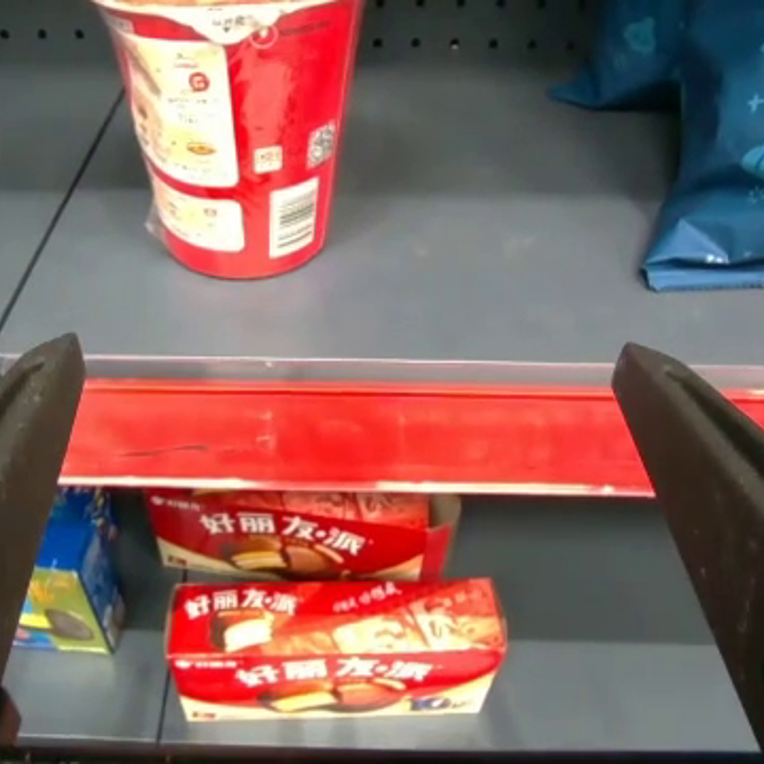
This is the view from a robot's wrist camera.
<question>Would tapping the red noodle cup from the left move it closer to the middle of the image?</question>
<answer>yes</answer>
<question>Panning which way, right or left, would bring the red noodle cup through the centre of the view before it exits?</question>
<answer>left</answer>
